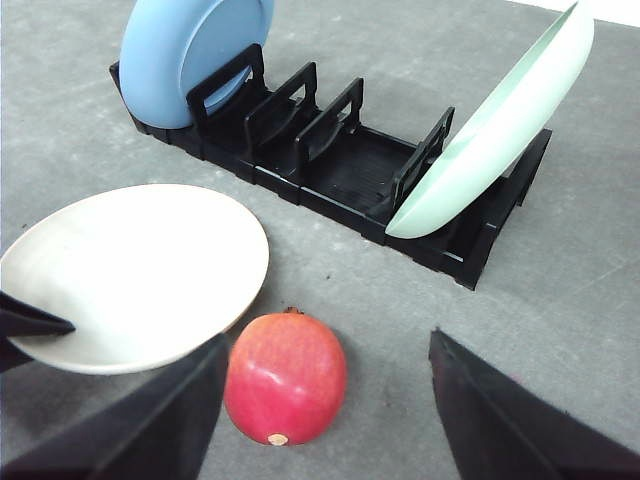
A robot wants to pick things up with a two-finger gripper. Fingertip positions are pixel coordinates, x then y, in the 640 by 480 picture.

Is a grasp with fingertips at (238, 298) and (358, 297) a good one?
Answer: No

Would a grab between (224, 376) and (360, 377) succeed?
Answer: Yes

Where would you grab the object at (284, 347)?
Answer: [[217, 407], [354, 355]]

